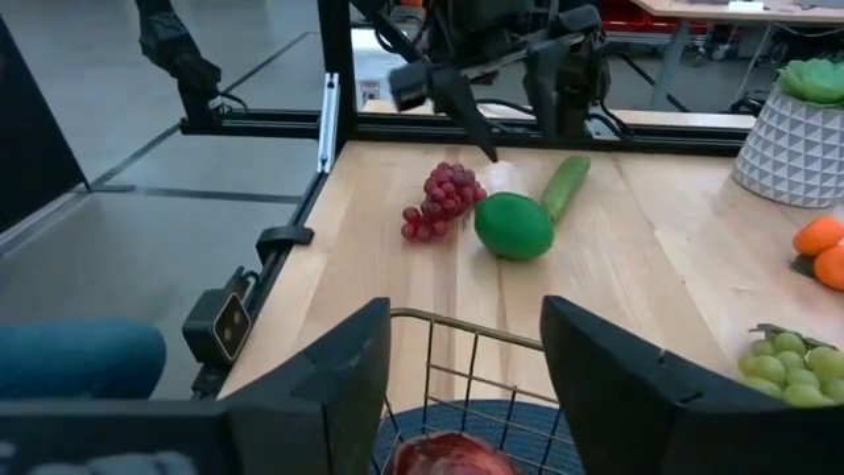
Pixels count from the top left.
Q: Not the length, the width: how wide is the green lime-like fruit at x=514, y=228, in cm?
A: I'd estimate 8 cm.
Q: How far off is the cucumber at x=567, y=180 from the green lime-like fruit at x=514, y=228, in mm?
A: That's roughly 159 mm.
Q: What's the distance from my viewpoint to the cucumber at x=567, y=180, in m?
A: That's 0.54 m.
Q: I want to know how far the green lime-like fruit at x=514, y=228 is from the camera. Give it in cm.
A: 43 cm, roughly.
